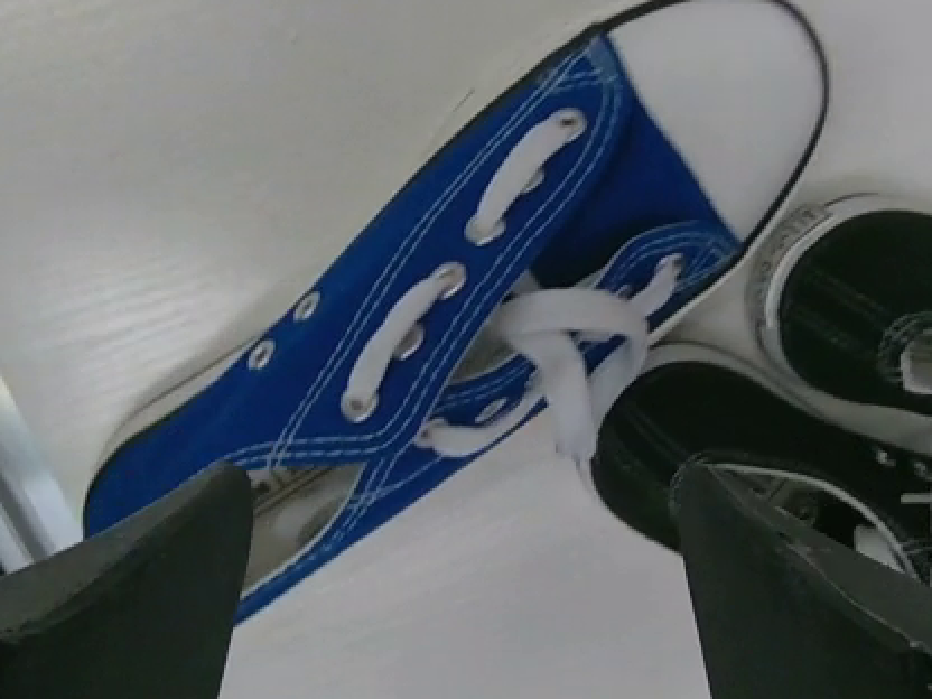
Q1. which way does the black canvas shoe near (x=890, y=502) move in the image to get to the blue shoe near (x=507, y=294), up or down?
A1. up

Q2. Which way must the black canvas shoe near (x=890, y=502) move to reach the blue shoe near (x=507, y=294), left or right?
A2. left

